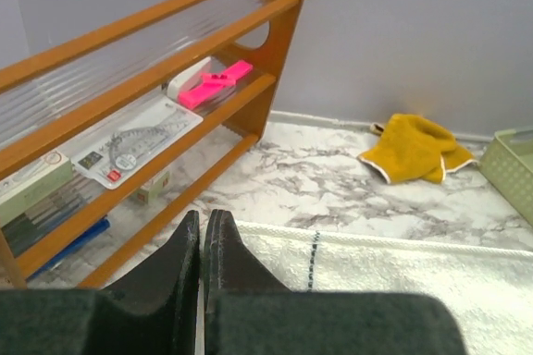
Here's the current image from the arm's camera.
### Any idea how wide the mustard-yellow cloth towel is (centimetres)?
14.8 cm

